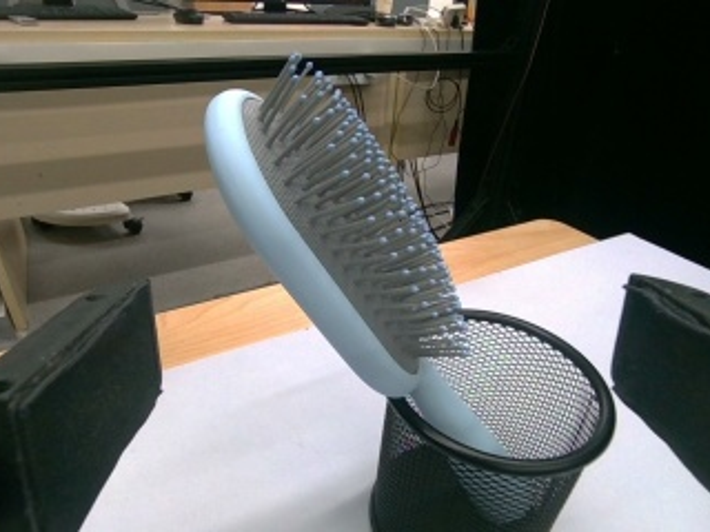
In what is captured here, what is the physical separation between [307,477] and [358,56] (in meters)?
0.989

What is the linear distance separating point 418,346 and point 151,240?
5.736 ft

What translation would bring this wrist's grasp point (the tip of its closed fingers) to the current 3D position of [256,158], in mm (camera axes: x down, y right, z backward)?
(-35, -30, -7)

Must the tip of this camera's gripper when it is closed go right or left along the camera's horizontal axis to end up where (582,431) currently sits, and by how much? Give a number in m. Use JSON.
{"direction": "right", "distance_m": 0.084}

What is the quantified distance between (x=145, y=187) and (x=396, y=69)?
0.724 metres

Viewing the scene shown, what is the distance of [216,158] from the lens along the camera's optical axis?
0.121 m

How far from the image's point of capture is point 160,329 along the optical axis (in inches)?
15.10

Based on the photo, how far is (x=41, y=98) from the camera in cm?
104.9

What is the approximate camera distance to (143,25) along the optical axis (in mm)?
1171

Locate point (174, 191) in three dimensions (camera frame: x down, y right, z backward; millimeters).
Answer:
(-208, -507, -1329)

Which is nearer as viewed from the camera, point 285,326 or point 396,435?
point 396,435

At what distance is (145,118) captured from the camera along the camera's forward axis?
1.189 metres

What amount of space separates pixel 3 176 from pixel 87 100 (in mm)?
267

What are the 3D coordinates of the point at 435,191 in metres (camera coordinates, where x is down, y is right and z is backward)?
(-0.282, 0.304, -1.841)

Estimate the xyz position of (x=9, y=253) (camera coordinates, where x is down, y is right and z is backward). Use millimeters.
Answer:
(-34, -962, -1297)

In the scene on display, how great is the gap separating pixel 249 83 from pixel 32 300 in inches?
35.38

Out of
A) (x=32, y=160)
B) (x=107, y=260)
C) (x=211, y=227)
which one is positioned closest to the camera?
(x=32, y=160)

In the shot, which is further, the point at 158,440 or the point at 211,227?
the point at 211,227

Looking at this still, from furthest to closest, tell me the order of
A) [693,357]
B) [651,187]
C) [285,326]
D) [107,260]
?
[107,260] > [651,187] > [285,326] > [693,357]

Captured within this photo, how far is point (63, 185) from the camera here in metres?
1.171

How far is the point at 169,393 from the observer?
302mm

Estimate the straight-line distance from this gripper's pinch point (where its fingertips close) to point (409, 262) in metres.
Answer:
0.033

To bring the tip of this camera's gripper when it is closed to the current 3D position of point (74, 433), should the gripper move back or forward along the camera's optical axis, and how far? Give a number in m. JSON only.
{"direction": "back", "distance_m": 0.050}

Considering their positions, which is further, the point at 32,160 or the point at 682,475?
the point at 32,160

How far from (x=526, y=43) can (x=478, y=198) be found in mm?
420

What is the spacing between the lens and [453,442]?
6.37 inches

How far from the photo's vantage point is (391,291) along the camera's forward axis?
5.66 inches
